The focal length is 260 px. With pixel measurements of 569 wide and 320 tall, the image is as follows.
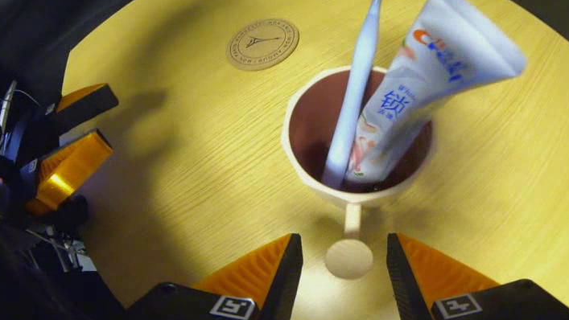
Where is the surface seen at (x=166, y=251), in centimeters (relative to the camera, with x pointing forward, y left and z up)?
(22.8, 12.4, -10.7)

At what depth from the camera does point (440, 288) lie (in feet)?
0.249

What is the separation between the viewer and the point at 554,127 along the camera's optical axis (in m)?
0.148

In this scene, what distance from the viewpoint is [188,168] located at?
0.813 ft

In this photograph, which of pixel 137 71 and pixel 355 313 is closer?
pixel 355 313

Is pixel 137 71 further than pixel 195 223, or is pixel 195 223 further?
pixel 137 71

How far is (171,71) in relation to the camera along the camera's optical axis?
0.307 metres

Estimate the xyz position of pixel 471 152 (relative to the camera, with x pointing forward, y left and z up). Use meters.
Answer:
(0.176, -0.154, 0.002)

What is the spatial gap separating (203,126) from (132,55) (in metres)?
0.258

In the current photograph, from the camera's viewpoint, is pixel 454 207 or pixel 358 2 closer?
pixel 454 207

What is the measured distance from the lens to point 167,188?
248 millimetres

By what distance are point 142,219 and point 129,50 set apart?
33.2 cm

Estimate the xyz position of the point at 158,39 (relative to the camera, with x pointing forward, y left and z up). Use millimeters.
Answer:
(349, 221, 207)

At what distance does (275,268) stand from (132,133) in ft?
0.899

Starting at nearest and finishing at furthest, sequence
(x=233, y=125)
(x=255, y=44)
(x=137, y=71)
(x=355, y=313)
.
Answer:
(x=355, y=313) < (x=233, y=125) < (x=255, y=44) < (x=137, y=71)

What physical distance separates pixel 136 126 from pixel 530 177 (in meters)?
0.430

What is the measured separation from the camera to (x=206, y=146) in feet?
0.819

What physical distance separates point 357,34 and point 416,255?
255 millimetres

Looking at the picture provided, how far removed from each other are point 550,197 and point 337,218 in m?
0.196

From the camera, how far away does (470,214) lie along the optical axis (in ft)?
0.531

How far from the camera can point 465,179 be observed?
0.561ft

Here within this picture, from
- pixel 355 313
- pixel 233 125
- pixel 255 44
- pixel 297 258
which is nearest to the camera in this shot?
pixel 297 258

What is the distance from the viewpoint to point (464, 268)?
85 mm
